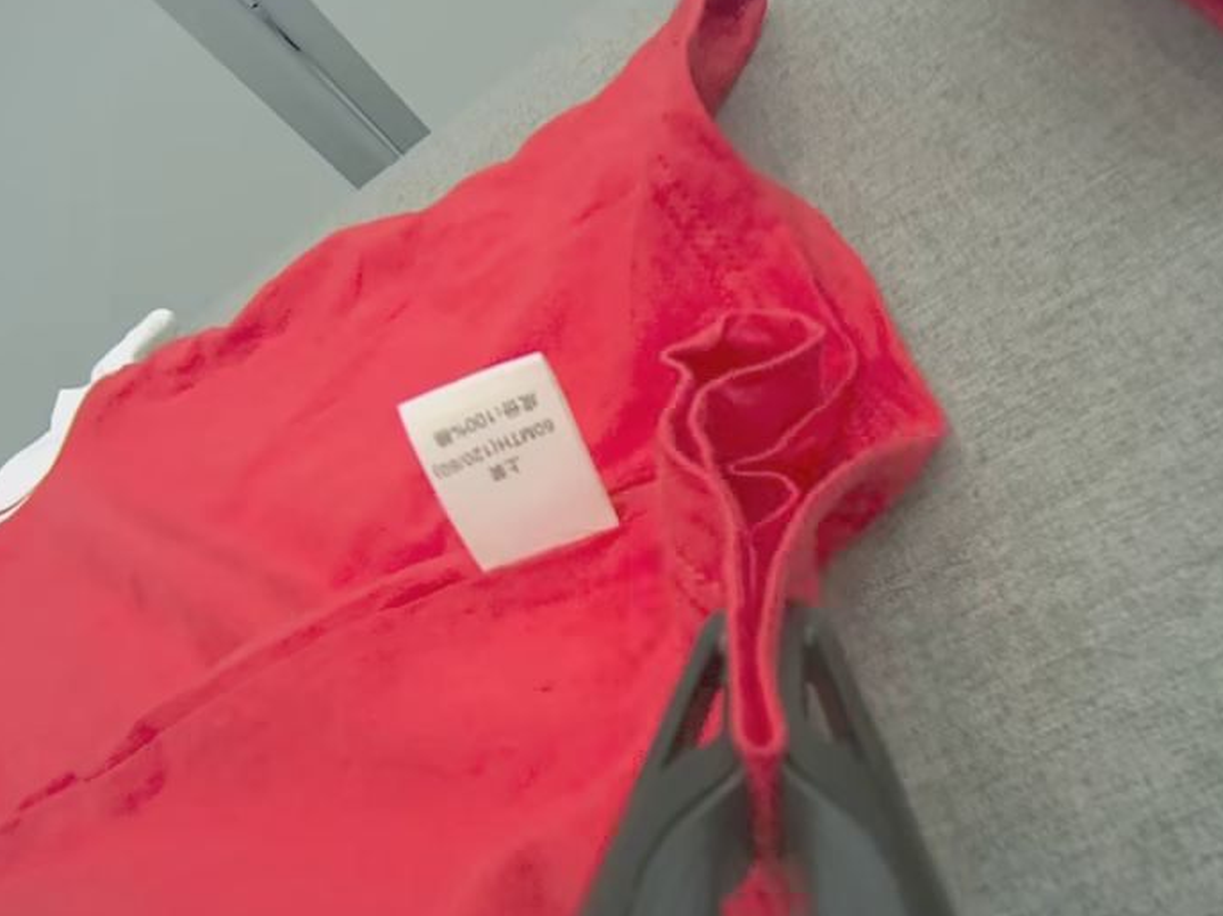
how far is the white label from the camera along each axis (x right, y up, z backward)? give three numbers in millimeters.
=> [-39, 23, -143]
